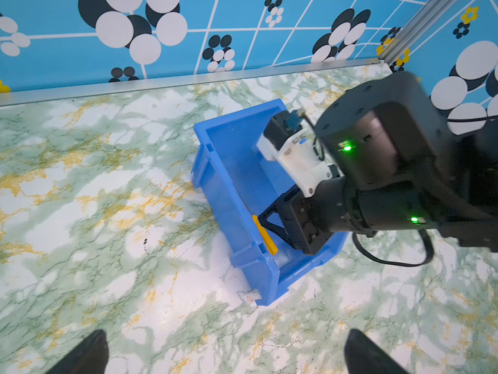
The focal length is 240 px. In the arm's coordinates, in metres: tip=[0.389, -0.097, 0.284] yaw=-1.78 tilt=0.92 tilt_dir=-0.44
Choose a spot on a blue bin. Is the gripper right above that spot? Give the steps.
Blue bin: at (242, 182)
Where the gripper would land: (161, 327)
Error right in the image ≈ 0.122 m
Error up in the image ≈ 0.221 m
Image right, in the arm's axes = (cos(yaw), sin(yaw)) = (cos(-1.78), sin(-1.78)) = (-0.208, -0.978)
Image up, in the arm's axes = (-sin(yaw), cos(yaw)) = (0.978, -0.208)
Move = error right × image right + error up × image up = 0.122 × (-0.208, -0.978) + 0.221 × (0.978, -0.208) = (0.191, -0.165) m
Target = tip + move = (0.389, -0.097) + (0.191, -0.165) = (0.580, -0.262) m
Length of the move = √(0.191² + (-0.165)²) = 0.252 m
Lined up (within 0.02 m)? 0.252 ≥ 0.02, so no
